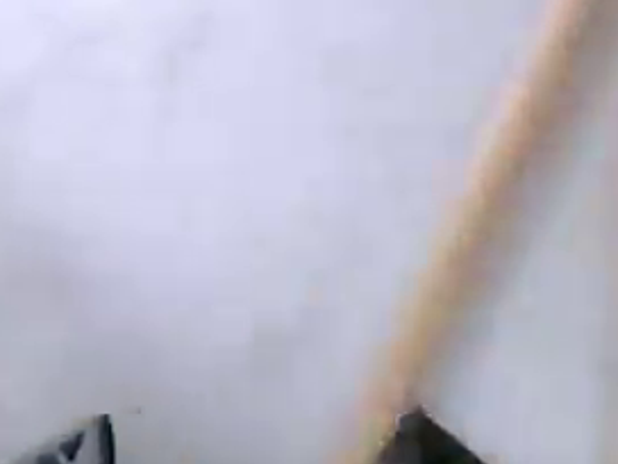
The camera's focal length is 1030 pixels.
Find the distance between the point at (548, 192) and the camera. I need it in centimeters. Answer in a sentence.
The depth of the point at (548, 192) is 13.4 cm.
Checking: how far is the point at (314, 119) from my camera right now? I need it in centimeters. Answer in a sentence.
The estimated depth of the point at (314, 119) from the camera is 13.3 cm.
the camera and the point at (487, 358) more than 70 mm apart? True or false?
True
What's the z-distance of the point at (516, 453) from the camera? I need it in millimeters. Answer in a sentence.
The point at (516, 453) sits 144 mm from the camera.
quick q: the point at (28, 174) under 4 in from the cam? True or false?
False
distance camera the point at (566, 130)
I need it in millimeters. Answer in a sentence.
Measured from the camera, the point at (566, 130) is 132 mm away.
